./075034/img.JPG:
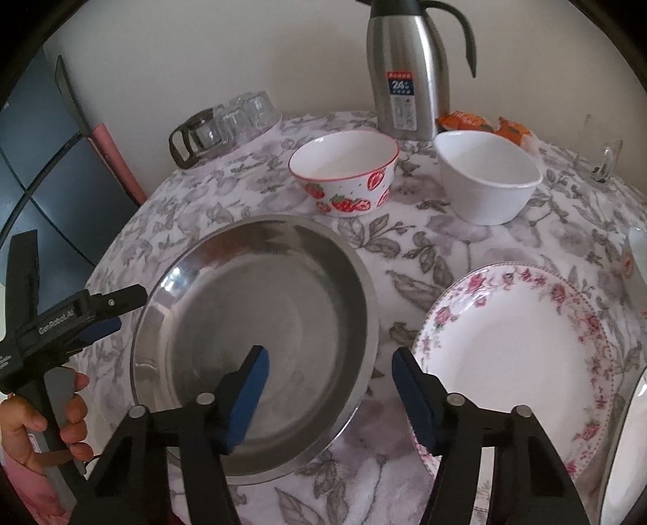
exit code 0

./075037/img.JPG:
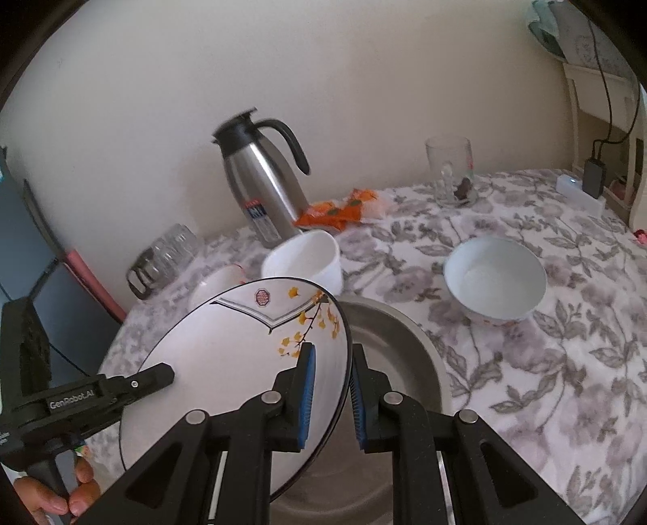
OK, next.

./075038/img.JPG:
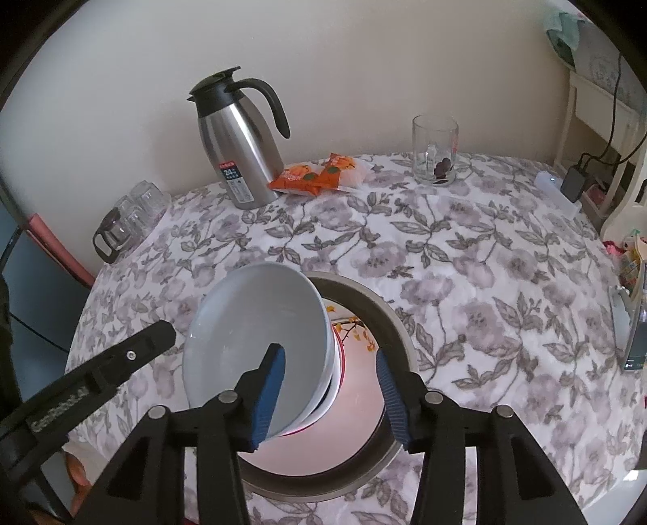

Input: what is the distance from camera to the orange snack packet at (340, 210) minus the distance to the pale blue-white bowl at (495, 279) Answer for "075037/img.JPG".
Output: roughly 20.7 centimetres
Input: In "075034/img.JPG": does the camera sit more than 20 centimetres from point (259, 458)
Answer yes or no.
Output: no
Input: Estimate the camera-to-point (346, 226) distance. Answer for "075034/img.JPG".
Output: roughly 24.8 centimetres
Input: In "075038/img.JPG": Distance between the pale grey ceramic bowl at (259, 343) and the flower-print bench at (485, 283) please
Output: roughly 28.2 centimetres
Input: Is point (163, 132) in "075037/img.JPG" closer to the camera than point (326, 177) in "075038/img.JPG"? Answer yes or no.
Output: no
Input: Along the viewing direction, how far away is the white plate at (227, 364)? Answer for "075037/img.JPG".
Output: roughly 17.7 centimetres
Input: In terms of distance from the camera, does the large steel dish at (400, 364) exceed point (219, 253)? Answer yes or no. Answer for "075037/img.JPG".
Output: no
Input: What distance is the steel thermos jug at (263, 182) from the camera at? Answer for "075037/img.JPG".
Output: roughly 40.8 centimetres
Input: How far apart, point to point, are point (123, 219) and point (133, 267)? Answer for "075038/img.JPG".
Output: roughly 13.4 centimetres
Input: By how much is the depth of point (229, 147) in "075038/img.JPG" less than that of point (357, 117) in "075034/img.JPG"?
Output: 6.5 centimetres
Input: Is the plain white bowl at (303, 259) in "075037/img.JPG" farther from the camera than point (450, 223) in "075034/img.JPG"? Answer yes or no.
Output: yes
